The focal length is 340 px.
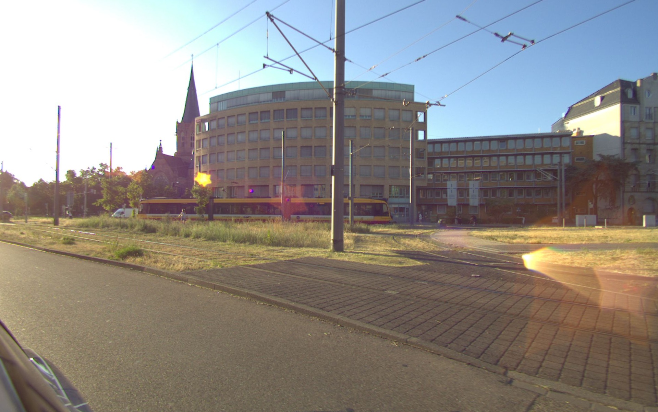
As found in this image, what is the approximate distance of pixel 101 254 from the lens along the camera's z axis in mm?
10818

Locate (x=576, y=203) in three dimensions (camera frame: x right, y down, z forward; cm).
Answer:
(4670, -25, 6320)

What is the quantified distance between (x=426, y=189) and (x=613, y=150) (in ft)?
103

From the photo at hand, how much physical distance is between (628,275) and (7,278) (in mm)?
13815

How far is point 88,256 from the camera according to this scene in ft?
33.3

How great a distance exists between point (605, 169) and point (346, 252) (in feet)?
202

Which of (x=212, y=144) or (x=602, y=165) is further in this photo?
(x=212, y=144)

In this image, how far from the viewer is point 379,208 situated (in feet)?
141

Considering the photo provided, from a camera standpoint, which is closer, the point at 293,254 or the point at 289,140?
the point at 293,254

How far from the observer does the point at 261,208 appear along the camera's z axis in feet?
153

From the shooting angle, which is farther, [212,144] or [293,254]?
[212,144]

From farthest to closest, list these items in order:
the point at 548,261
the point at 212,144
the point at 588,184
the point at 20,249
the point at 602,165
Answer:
the point at 212,144 > the point at 588,184 > the point at 602,165 > the point at 20,249 > the point at 548,261

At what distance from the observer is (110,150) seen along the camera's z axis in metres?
49.4

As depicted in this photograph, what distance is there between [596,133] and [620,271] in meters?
69.8

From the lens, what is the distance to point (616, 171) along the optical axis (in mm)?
54284

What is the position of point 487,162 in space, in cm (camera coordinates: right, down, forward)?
(3428, -864, 7173)

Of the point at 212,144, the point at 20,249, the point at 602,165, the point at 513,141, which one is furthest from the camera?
the point at 212,144

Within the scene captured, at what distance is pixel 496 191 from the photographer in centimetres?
6658

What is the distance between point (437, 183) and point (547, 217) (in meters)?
19.8

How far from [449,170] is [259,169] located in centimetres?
3796

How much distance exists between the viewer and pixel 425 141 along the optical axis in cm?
6589

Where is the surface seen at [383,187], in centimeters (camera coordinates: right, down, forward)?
(1114, -305, 6390)

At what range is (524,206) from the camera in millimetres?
65225
